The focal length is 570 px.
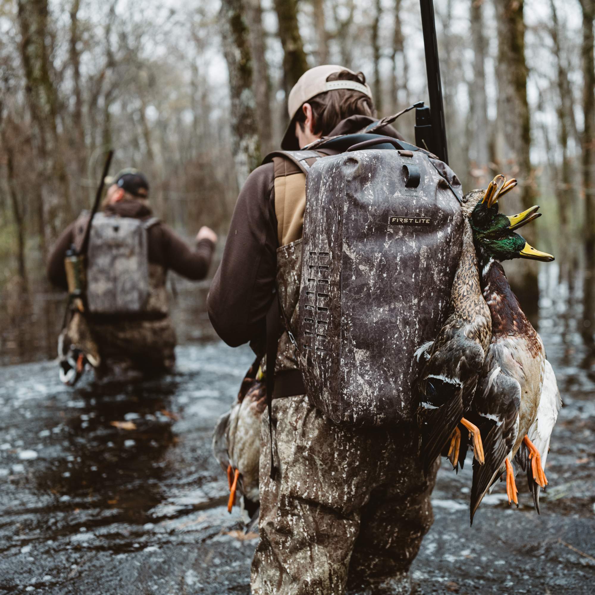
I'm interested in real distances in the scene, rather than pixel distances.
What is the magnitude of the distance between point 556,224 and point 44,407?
36858 millimetres

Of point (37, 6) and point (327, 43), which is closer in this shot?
point (37, 6)

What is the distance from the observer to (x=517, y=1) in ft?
33.7

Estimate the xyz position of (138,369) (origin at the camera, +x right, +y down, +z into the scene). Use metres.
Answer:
(-1.86, 0.85, 6.64)

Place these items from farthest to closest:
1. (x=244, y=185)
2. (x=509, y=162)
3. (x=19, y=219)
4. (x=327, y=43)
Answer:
1. (x=327, y=43)
2. (x=19, y=219)
3. (x=509, y=162)
4. (x=244, y=185)

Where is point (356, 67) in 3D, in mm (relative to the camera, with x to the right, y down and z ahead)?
(3333, -12905, 31906)

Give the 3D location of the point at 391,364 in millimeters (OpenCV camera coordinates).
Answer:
(302, 215, 1815)

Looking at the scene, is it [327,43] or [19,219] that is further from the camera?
[327,43]

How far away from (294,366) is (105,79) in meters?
27.7

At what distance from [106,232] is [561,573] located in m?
4.86

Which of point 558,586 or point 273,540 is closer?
point 273,540

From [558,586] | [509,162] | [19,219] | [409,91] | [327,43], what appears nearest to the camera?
[558,586]

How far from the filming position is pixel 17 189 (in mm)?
21344

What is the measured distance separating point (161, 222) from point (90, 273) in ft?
3.05

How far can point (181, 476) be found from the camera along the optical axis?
13.7 ft

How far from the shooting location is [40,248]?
20969 millimetres

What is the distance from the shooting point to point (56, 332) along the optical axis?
10234mm

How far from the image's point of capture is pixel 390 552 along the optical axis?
2406 mm

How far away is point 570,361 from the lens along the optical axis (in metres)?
7.20

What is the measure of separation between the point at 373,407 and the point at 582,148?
19.0 metres

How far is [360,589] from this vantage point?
2467 mm

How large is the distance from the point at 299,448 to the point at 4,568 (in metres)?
2.01

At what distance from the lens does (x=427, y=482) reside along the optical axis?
2.29m
